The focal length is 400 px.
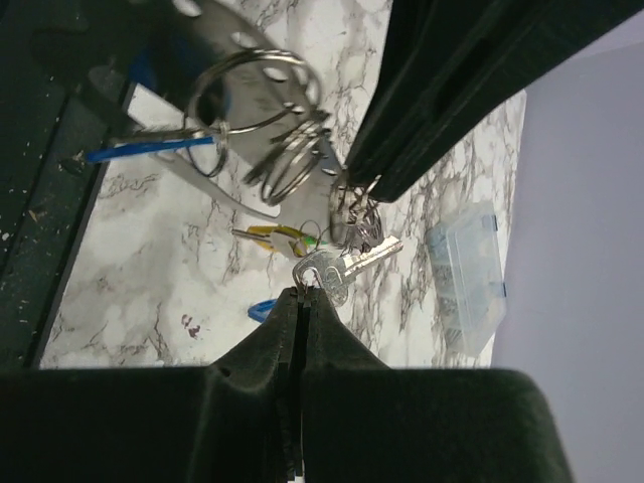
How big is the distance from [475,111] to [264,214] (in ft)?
0.831

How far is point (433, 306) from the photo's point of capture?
0.560 m

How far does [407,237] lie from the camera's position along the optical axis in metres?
0.508

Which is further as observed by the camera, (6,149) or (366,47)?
(366,47)

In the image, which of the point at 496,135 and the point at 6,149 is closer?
the point at 6,149

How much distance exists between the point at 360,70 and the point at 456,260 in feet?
0.891

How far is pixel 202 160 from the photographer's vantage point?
30.0 cm

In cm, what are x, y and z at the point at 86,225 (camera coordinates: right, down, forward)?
(-15.0, -1.2, 24.6)

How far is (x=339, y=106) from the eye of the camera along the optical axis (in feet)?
1.344

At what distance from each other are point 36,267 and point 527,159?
84.5 cm

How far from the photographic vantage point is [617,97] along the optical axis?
725mm

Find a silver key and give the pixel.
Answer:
(350, 267)

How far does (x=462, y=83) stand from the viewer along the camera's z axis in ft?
0.280

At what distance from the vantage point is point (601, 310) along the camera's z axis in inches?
25.46

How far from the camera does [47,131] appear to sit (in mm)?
231

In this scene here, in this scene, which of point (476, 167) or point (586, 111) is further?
point (586, 111)

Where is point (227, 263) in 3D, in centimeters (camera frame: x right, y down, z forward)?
(-7.9, 1.5, 31.9)

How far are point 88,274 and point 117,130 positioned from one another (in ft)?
0.316
